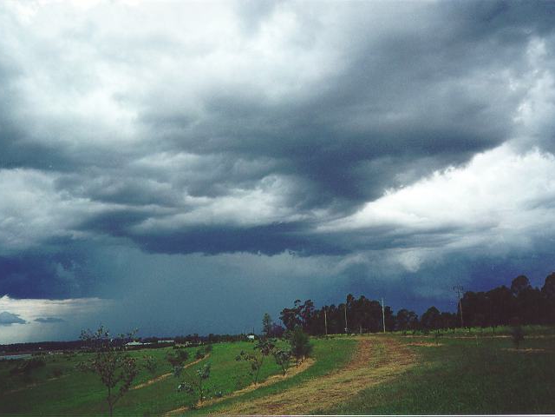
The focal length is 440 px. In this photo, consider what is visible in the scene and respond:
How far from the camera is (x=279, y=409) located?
2397 centimetres

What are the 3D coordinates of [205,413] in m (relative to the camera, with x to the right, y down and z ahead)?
(-4.60, 13.02, 27.92)

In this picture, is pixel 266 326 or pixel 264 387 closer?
pixel 264 387

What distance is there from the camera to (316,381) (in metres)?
33.5

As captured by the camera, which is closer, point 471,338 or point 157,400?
point 157,400

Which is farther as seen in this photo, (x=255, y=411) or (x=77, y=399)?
(x=77, y=399)

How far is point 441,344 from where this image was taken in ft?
176

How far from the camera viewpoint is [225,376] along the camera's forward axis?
53.2 metres

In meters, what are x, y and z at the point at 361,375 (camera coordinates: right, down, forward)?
(6.16, 12.33, 32.66)

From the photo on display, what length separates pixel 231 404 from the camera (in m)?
30.1

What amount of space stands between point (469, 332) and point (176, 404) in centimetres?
4973

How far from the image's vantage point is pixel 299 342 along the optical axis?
164 feet

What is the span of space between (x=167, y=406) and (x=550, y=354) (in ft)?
96.5

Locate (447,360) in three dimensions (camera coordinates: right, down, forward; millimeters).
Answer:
(12606, 11224, 32885)

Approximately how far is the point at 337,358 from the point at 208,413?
2462 centimetres

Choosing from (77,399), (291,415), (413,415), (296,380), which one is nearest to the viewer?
(413,415)

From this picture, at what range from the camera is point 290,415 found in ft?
71.0

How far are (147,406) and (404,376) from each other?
2487 centimetres

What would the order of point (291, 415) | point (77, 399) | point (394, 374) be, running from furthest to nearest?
point (77, 399), point (394, 374), point (291, 415)

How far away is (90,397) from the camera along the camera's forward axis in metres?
53.2

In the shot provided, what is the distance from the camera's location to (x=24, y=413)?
46.6 metres

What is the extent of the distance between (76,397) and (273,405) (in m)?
40.6

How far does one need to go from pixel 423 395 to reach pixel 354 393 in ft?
16.8
